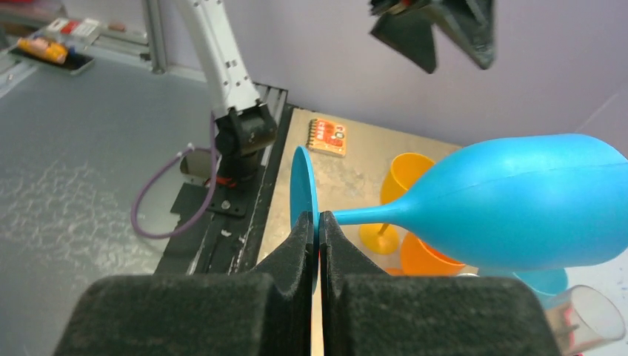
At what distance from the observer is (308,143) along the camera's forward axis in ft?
2.264

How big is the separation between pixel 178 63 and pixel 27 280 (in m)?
0.537

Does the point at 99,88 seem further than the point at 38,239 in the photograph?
Yes

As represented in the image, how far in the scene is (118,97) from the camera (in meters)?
0.650

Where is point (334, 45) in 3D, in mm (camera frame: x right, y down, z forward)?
(31, -302, 704)

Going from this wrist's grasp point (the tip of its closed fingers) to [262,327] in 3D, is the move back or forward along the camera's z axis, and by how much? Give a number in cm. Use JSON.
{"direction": "back", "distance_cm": 11.7}

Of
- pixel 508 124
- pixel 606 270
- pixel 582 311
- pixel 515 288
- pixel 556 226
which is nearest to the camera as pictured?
pixel 515 288

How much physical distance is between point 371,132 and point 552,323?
0.532 m

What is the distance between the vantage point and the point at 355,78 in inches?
29.84

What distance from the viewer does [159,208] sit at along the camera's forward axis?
1.665ft

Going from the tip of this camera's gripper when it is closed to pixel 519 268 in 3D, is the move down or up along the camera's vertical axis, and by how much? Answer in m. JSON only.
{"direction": "down", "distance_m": 0.031}

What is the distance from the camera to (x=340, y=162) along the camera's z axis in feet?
2.232

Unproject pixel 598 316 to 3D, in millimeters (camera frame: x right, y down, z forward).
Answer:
(266, 127, 305)

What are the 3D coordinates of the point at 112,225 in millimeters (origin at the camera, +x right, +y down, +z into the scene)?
(-308, 63, 472)

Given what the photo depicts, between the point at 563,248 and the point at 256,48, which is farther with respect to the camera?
the point at 256,48

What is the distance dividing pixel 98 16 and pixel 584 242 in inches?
42.38

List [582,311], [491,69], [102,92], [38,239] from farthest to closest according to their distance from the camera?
[491,69] > [102,92] > [38,239] > [582,311]

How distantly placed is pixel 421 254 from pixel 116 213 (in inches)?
17.56

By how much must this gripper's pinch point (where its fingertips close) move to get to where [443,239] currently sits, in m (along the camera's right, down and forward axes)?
(0.066, 0.014, 0.018)

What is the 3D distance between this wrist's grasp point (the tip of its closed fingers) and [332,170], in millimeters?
513

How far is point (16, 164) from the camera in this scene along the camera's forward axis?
0.503 m

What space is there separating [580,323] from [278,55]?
69.5 cm

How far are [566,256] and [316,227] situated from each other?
13.7 centimetres

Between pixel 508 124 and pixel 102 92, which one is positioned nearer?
pixel 102 92

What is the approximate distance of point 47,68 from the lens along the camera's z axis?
2.161 feet

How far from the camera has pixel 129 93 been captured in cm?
66.6

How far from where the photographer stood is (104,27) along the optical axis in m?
0.814
